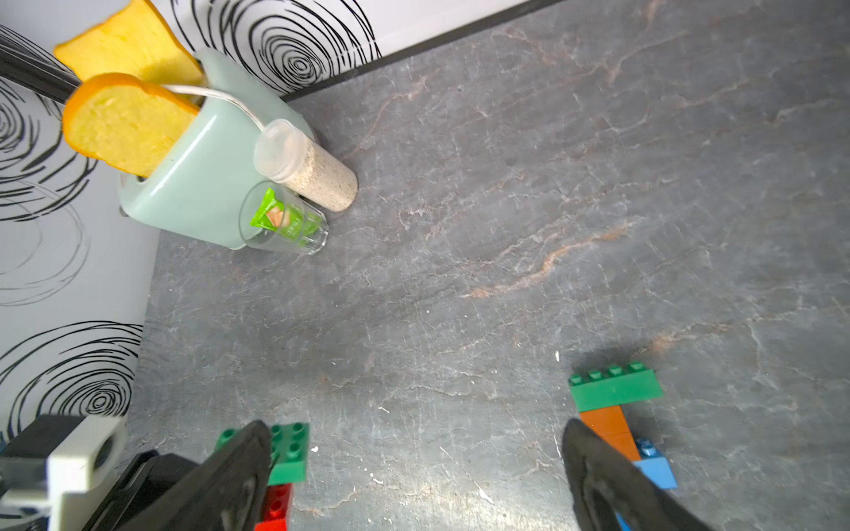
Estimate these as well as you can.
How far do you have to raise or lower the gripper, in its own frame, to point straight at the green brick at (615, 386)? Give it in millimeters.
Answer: 106 down
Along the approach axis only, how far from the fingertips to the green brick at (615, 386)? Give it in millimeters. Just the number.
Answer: 117
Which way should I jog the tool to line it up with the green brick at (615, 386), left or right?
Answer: right
